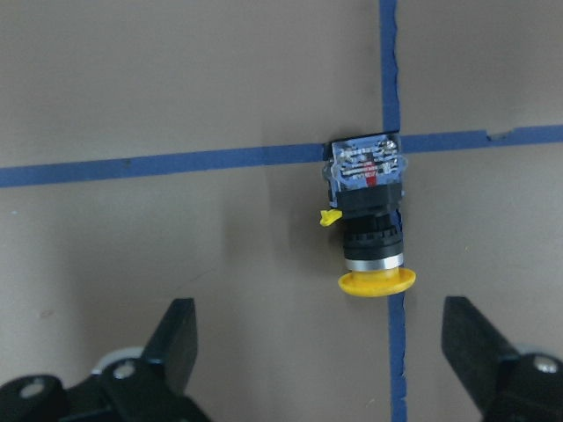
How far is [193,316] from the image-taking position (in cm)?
14.2

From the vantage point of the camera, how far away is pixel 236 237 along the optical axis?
0.721 ft

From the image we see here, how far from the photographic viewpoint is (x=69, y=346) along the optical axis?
0.716ft

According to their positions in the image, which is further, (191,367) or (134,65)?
(134,65)

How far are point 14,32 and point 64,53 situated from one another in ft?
0.08

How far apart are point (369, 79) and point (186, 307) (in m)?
0.15

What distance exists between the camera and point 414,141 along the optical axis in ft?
0.73

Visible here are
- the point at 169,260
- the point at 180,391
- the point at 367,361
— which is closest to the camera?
the point at 180,391

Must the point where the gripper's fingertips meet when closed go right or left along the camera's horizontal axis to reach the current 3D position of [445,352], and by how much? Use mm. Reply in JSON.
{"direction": "right", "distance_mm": 43}

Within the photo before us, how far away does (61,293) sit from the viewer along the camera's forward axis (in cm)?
21.4

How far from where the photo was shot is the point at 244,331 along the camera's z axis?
22.7cm

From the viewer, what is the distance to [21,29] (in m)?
0.20

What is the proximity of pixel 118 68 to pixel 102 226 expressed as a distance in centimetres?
8.0

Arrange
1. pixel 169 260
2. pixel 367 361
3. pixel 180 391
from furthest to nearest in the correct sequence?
1. pixel 367 361
2. pixel 169 260
3. pixel 180 391

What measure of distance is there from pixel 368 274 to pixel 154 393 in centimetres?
13.2

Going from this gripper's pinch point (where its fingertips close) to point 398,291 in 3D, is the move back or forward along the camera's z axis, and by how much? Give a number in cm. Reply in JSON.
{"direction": "forward", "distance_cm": 4.2}

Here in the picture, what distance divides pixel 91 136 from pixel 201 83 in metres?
0.06

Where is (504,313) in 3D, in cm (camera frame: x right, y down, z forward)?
(12.8, 6.1, 24.3)

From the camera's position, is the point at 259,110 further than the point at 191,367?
Yes

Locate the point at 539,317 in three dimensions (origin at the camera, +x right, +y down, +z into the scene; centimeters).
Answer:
(15.1, 6.5, 24.6)

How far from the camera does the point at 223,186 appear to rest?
215 mm

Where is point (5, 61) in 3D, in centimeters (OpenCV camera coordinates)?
(-13.6, -7.1, 19.6)

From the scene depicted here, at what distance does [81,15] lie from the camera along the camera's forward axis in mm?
197

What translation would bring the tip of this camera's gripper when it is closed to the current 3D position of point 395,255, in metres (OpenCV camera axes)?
(0.041, -0.016, 0.043)

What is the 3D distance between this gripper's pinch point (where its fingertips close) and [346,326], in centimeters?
8.2

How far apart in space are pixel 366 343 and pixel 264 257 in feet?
0.26

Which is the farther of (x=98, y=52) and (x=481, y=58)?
(x=481, y=58)
